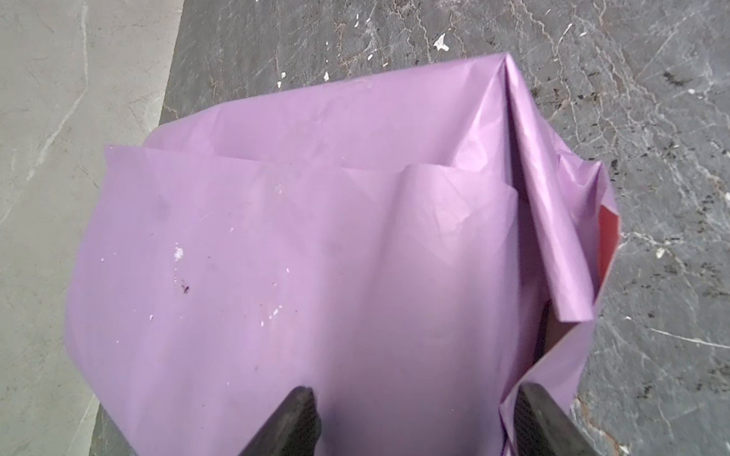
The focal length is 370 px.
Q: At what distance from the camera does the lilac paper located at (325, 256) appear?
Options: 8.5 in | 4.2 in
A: 4.2 in
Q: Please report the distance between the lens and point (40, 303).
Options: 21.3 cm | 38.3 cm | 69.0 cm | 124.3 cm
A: 38.3 cm
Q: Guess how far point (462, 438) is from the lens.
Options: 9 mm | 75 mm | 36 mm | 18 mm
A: 75 mm
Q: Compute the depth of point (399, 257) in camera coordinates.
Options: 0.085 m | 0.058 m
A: 0.085 m
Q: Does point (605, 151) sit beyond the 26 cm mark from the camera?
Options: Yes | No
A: No
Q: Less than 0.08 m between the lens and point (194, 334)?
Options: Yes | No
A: No
